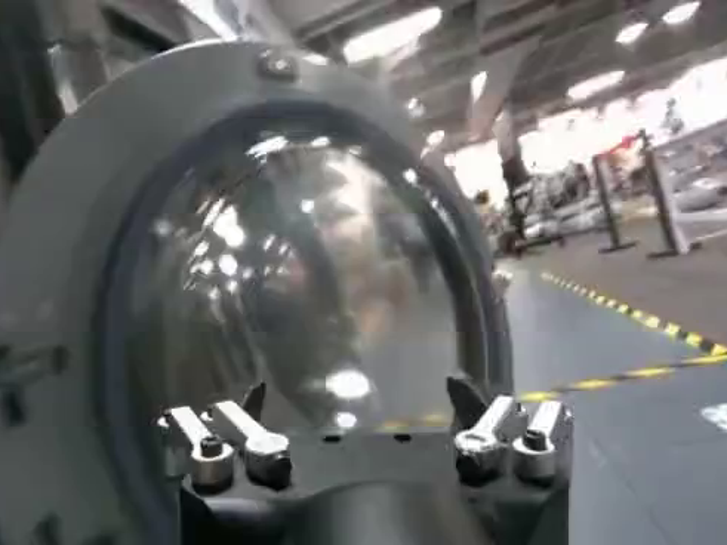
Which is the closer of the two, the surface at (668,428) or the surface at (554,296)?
The surface at (668,428) is closer to the camera.
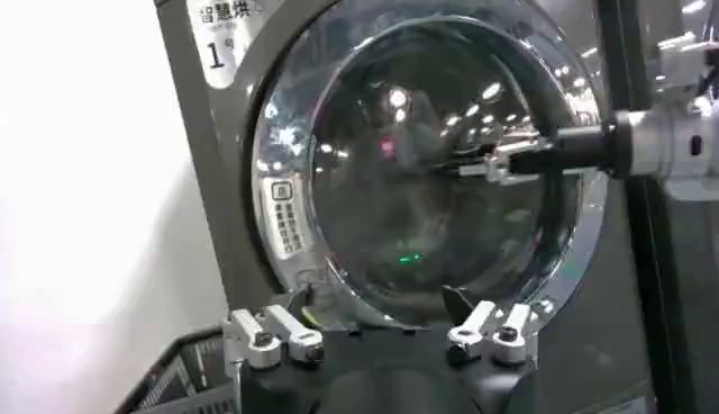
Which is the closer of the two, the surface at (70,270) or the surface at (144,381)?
The surface at (144,381) is closer to the camera.
